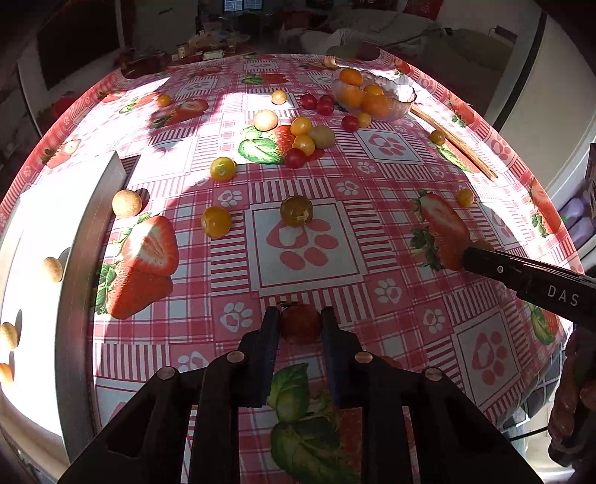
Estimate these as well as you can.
Ranking the brownish-yellow fruit and the small red tomato by depth, the farther comes out as the brownish-yellow fruit.
The span of the brownish-yellow fruit from edge to edge is 0.9 inches.
